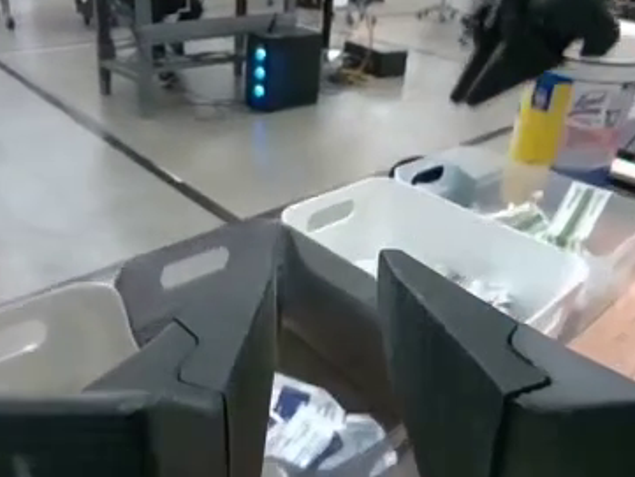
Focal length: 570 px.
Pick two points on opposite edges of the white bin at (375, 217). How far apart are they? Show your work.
Physical size ~ 21.0 cm
Edges: (310, 200), (576, 297)
Size in pixels = sqrt((576 - 310)**2 + (297 - 200)**2) = 283 px
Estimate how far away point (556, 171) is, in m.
0.593
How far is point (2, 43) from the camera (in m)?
4.804
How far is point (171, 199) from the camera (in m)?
2.518
